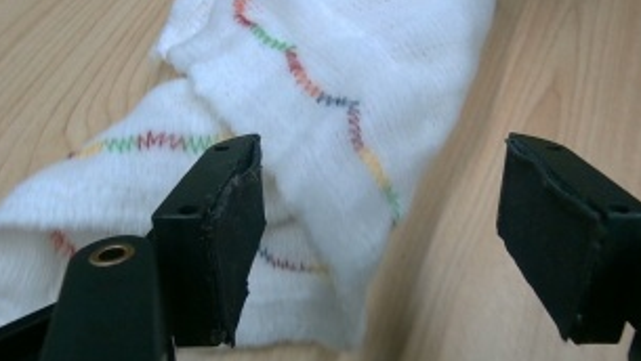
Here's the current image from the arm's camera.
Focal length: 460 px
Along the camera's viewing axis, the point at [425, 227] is 14.7 cm out.
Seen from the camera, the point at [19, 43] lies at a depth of 19.8 cm.
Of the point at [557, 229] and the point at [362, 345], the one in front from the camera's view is the point at [557, 229].
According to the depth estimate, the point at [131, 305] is 6.3 cm from the camera.
